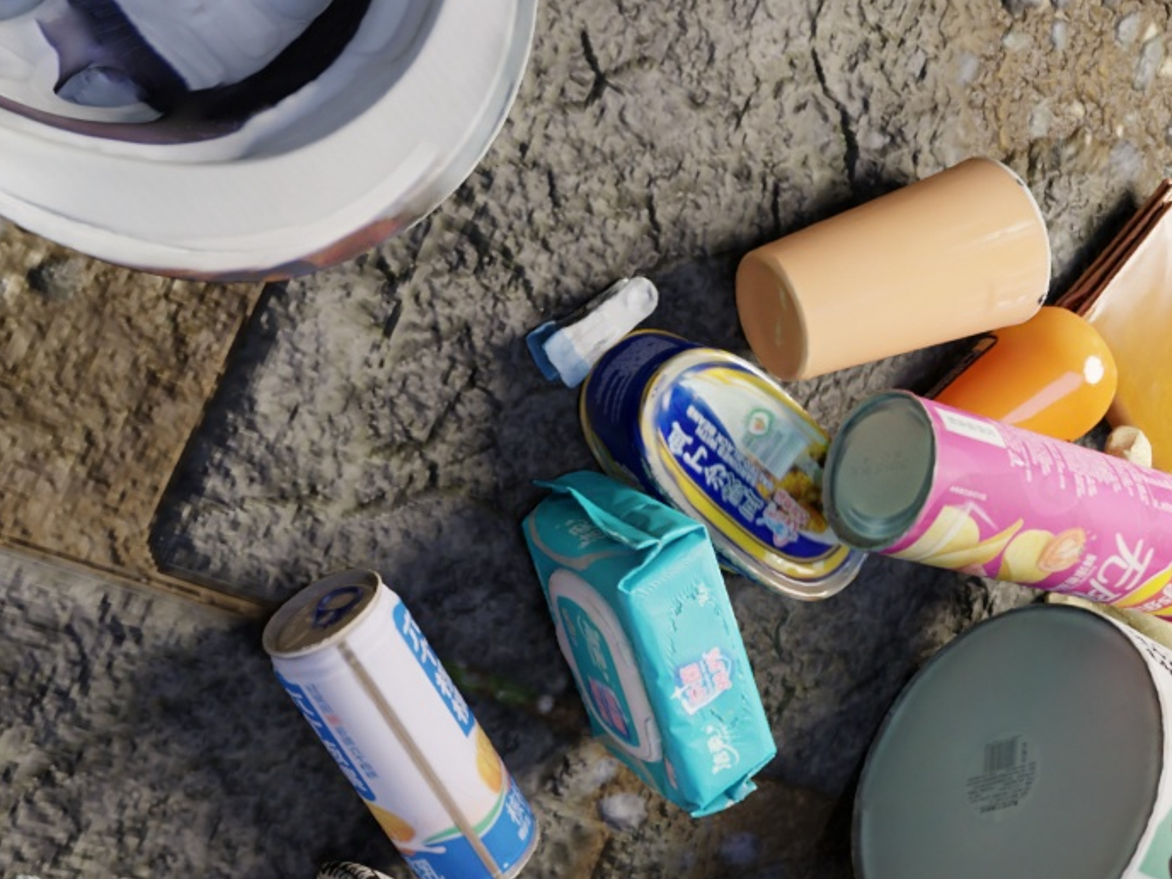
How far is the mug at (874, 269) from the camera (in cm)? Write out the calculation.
Edge pixels: (749, 345), (1044, 220)
Real span ≈ 14.1 cm
Apparent span = √((1044 − 749)² + (345 − 220)²) = 320 px
Focal length ≈ 1560 px
Distance from the camera = focal length × real span / apparent span = 1560 × 14.1 / 320 = 68.7 cm
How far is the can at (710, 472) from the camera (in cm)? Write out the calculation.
Edge pixels: (600, 357), (864, 563)
Real span ≈ 14.4 cm
Apparent span = √((864 − 600)² + (563 − 357)²) = 335 px
Distance from the camera = focal length × real span / apparent span = 1560 × 14.4 / 335 = 67.1 cm
